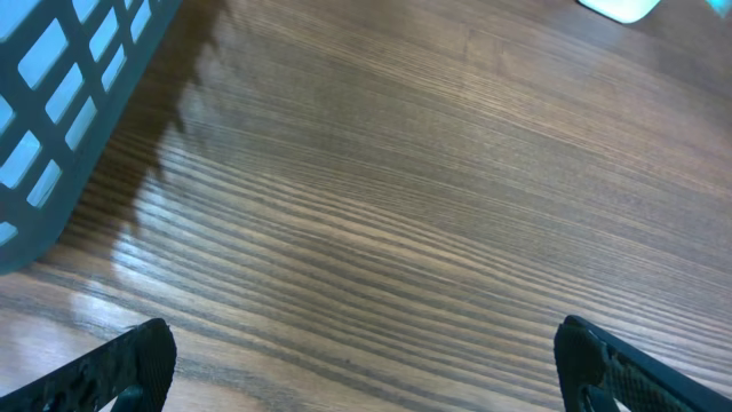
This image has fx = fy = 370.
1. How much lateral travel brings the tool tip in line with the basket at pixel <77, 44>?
119 mm left or so.
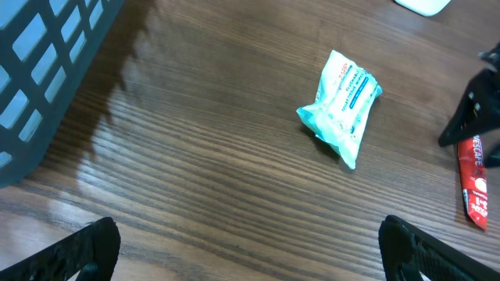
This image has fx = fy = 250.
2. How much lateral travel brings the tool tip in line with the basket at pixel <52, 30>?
119 mm left or so.
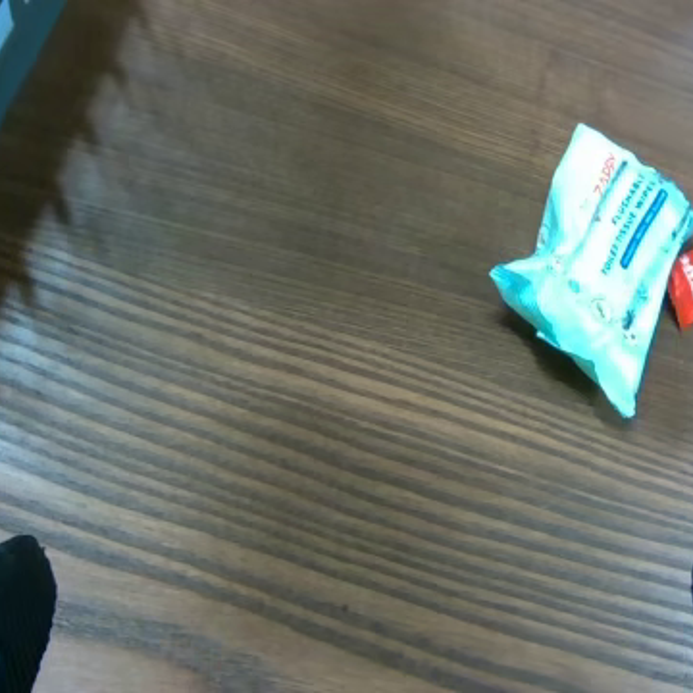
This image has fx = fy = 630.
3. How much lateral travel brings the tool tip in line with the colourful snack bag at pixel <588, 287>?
88 mm right or so.
